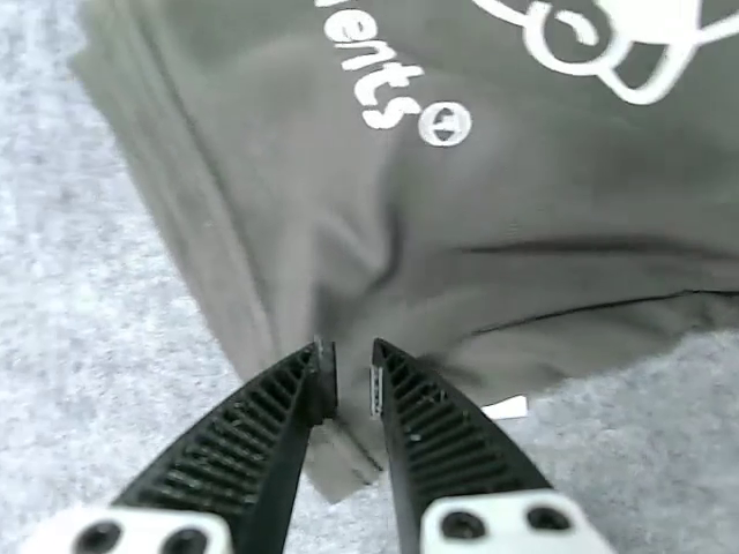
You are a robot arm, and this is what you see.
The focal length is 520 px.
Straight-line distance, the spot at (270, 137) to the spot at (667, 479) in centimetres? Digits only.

17.2

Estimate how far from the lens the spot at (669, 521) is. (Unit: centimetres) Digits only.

17.6

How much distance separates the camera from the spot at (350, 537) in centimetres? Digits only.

18.2

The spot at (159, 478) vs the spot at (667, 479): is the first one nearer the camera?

yes

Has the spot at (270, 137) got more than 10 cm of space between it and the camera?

yes

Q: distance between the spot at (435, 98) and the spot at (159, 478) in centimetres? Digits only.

12.9

